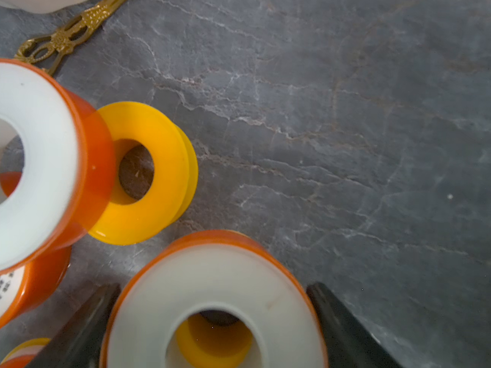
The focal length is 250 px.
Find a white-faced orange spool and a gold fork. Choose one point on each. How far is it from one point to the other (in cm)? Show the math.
White-faced orange spool: at (215, 271), depth ≈ 7.8 cm
Gold fork: at (56, 44), depth ≈ 14.2 cm
Difference in the image plane ≈ 12.6 cm
Depth difference = 14.2 - 7.8 = 6.4 cm
Distance = √(difference in the image plane² + depth difference²) = √(12.6² + 6.4²) = 14.1 cm
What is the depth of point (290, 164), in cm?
12.9
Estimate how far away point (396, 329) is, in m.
0.118
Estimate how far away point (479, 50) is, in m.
0.125
